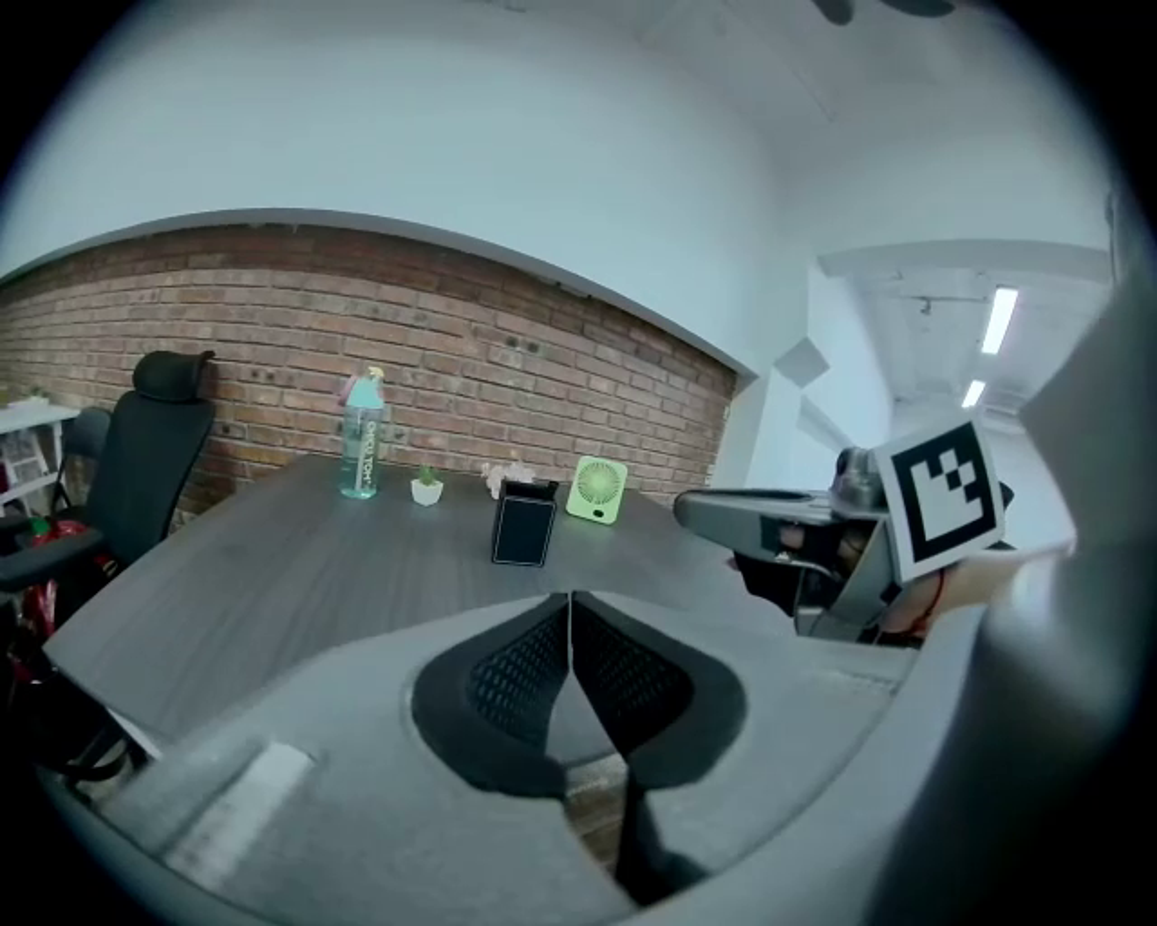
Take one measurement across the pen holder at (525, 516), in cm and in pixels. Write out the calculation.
Real size ≈ 9.0 cm
Opposite edges: (496, 520), (552, 524)
Size in the image = √((552 - 496)² + (524 - 520)²) = 56 px
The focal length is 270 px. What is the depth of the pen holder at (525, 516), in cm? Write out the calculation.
Depth = focal length × real size / size in the image = 270 × 9.0 / 56 = 43.4 cm
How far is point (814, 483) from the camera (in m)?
1.92
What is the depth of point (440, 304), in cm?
71.4
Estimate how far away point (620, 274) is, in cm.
78.9
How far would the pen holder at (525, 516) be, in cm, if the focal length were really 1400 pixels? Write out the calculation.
Depth = focal length × real size / size in the image = 1400 × 9.0 / 56 = 225.0 cm
